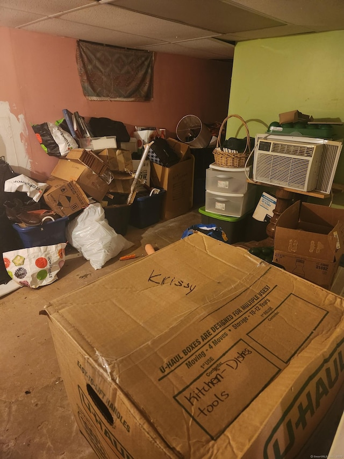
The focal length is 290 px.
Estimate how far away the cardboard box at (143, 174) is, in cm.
355.8
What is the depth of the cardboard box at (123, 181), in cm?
327.5
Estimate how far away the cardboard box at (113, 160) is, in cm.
321.5
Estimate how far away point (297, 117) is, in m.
2.324
